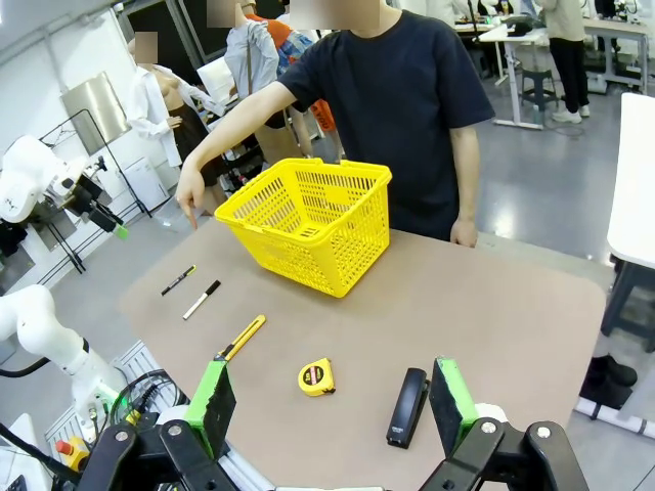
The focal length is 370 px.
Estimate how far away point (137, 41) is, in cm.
203.4
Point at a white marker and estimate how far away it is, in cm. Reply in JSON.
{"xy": [217, 283], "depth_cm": 93.6}
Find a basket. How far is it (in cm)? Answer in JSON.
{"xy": [310, 219], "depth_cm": 99.7}
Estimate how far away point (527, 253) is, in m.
1.909
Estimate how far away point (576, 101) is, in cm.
266.5
